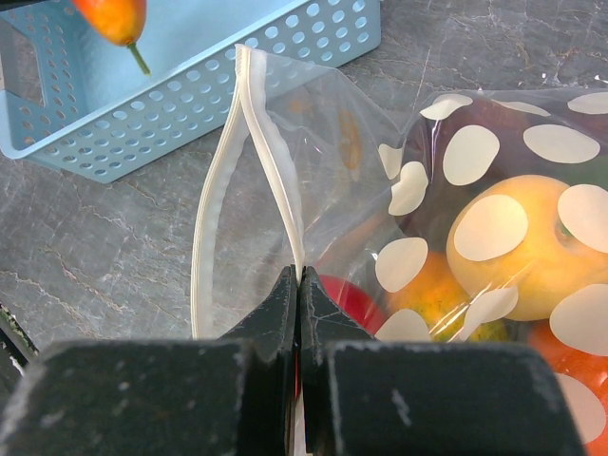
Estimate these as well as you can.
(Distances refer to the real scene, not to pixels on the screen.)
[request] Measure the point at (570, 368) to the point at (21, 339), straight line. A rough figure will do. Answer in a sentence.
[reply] In the real scene, the point at (570, 368) and the point at (21, 339) are separated by 393 millimeters, point to point.
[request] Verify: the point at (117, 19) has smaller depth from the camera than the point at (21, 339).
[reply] Yes.
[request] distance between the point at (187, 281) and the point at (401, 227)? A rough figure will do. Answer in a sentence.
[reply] distance from the point at (187, 281) to the point at (401, 227) is roughly 180 millimeters
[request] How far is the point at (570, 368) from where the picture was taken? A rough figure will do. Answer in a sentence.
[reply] The range from the camera to the point at (570, 368) is 138 millimeters.
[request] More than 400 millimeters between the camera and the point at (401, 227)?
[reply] No.
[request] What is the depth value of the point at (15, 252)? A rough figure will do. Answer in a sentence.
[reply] Relative to the camera, the point at (15, 252) sits at a depth of 343 millimeters.
